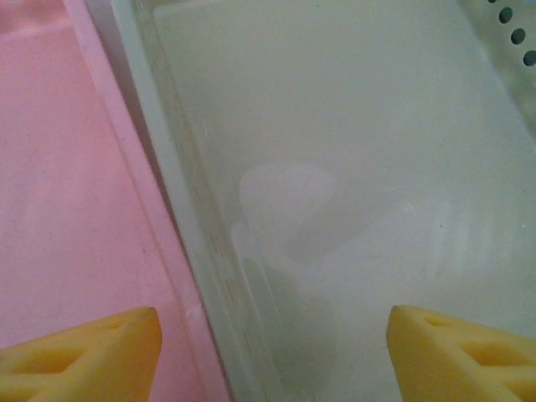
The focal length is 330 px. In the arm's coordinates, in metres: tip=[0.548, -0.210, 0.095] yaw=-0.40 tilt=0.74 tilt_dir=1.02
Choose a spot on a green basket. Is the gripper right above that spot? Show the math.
Green basket: pixel (360, 126)
Where the gripper would land: (257, 312)
Offset right in the image ≈ 0.058 m
Offset up in the image ≈ 0.097 m
Image right, in the arm's axes = (cos(yaw), sin(yaw)) = (cos(-0.40), sin(-0.40)) = (0.921, -0.389)
Image up, in the arm's axes = (-sin(yaw), cos(yaw)) = (0.389, 0.921)
Move = offset right × image right + offset up × image up = 0.058 × (0.921, -0.389) + 0.097 × (0.389, 0.921) = (0.091, 0.067) m
New position = tip + move = (0.548, -0.210) + (0.091, 0.067) = (0.639, -0.143) m
Length of the move = √(0.091² + 0.067²) = 0.113 m
Lined up (within 0.02 m)? 0.113 ≥ 0.02, so no
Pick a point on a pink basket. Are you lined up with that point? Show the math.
Pink basket: pixel (59, 210)
Where the gripper would land: (257, 312)
Offset right in the image ≈ -0.095 m
Offset up in the image ≈ 0.048 m
Image right, in the arm's axes = (cos(yaw), sin(yaw)) = (cos(-0.40), sin(-0.40)) = (0.921, -0.389)
Image up, in the arm's axes = (-sin(yaw), cos(yaw)) = (0.389, 0.921)
Move = offset right × image right + offset up × image up = -0.095 × (0.921, -0.389) + 0.048 × (0.389, 0.921) = (-0.069, 0.081) m
New position = tip + move = (0.548, -0.210) + (-0.069, 0.081) = (0.479, -0.129) m
Length of the move = √((-0.069)² + 0.081²) = 0.106 m
Lined up (within 0.02 m)? 0.106 ≥ 0.02, so no
